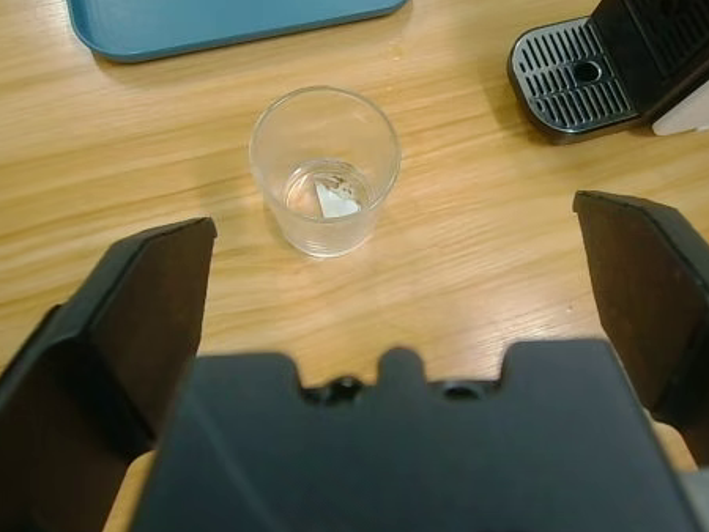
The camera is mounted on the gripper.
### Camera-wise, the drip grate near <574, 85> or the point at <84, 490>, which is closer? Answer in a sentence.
The point at <84, 490> sits closer.

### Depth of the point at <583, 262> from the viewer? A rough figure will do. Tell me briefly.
Close to 31 centimeters.

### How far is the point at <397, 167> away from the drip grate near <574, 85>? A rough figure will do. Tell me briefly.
About 17 centimeters apart.

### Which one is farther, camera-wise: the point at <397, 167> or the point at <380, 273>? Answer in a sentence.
My answer is the point at <380, 273>.

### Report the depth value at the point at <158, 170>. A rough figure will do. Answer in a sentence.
It's roughly 30 centimeters from the lens.

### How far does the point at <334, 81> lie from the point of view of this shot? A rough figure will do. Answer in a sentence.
It's 33 centimeters away.

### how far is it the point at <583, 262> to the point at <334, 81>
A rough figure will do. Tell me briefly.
21 centimeters

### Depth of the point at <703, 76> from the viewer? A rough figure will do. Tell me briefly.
Roughly 26 centimeters.

